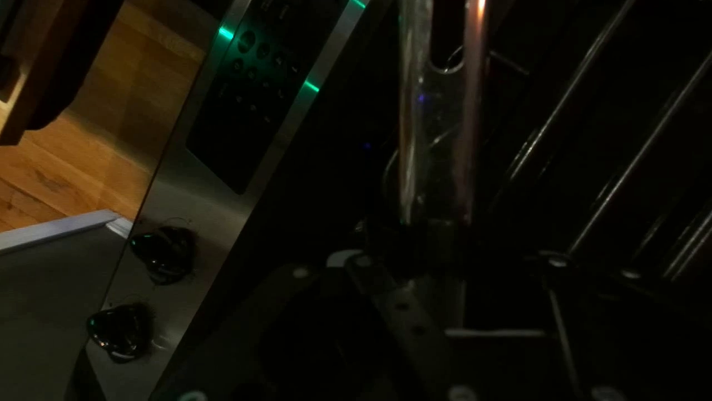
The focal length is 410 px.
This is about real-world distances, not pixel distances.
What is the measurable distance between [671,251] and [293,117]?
10.33 inches

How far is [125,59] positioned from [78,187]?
1.432ft

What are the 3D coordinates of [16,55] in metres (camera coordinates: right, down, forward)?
(-0.360, -0.155, 0.431)

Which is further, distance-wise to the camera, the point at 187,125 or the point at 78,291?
the point at 78,291

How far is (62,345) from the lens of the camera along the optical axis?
2.495 feet

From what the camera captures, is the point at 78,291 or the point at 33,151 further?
the point at 33,151

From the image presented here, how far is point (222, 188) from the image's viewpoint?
31.1 cm

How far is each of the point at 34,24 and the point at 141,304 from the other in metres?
0.324

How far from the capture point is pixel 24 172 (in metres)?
1.316

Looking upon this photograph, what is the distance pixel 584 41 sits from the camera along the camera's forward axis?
0.242m

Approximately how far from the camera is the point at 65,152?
4.242ft

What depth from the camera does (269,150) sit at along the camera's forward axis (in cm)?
29.2

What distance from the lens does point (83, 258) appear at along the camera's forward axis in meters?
1.035

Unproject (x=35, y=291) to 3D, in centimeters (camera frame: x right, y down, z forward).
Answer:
(-68.3, 18.8, 86.6)

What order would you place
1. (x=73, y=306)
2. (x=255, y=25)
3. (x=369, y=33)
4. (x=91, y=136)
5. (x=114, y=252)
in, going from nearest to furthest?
(x=369, y=33), (x=255, y=25), (x=73, y=306), (x=114, y=252), (x=91, y=136)

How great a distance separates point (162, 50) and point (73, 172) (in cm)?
49.0

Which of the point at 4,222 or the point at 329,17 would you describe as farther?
the point at 4,222

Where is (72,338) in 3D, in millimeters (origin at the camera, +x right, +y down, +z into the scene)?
(-548, 260, 782)

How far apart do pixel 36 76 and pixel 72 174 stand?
3.318ft

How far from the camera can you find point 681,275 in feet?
0.832

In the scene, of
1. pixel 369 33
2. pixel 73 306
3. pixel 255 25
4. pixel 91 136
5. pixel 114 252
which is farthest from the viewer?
pixel 91 136

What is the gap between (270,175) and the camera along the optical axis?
0.945 feet

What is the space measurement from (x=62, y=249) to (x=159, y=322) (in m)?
0.930
